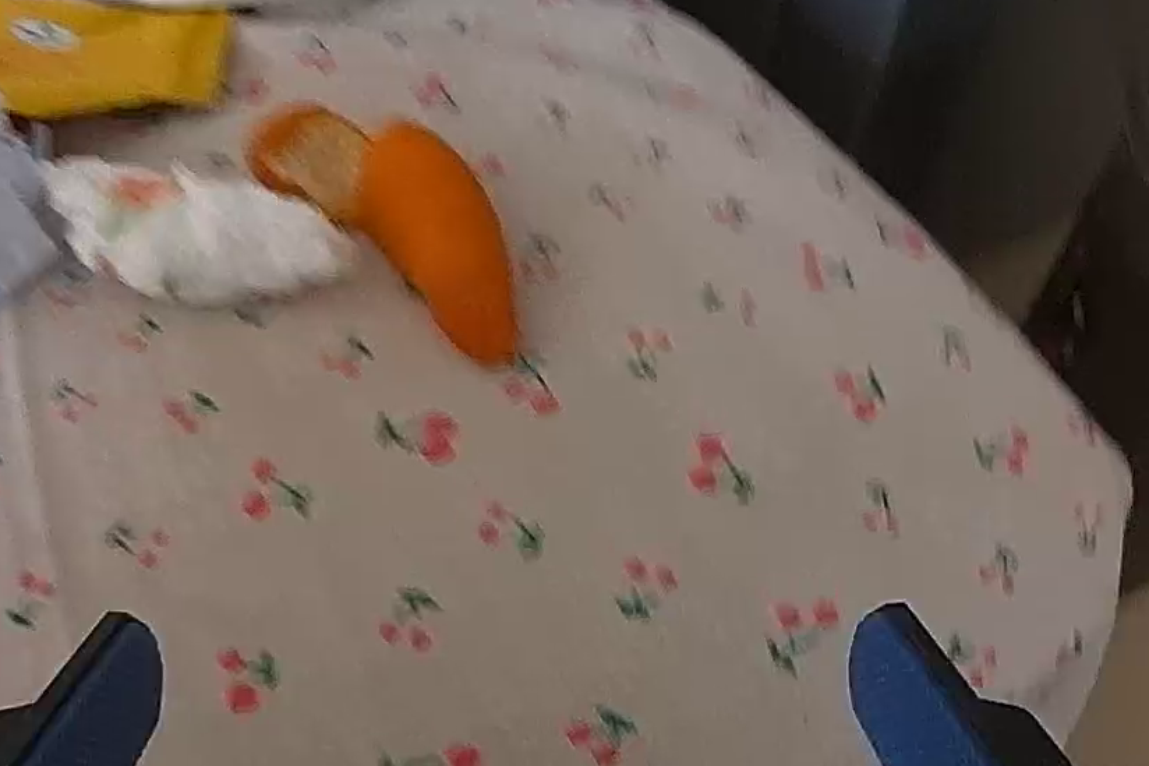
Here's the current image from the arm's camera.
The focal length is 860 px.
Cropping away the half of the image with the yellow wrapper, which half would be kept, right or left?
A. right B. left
A
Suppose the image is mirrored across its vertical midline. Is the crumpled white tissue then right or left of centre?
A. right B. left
A
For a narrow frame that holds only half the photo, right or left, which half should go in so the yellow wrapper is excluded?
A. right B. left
A
